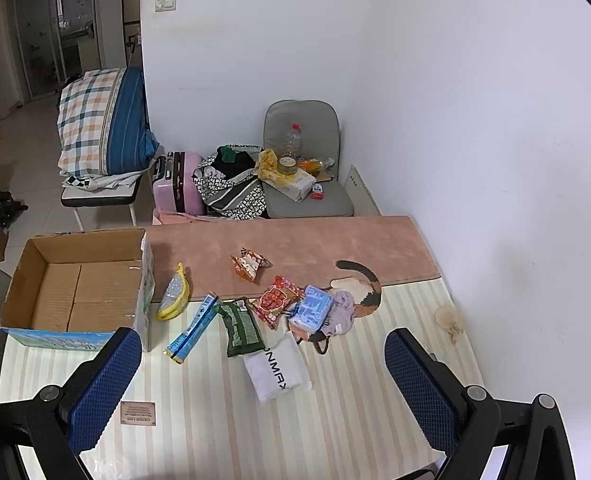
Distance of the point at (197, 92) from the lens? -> 120.7 cm
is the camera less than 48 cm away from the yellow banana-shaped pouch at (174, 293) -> No
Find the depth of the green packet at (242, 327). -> 58.8 cm
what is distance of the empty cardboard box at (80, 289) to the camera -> 57.5 cm
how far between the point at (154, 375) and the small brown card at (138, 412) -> 9.1 cm
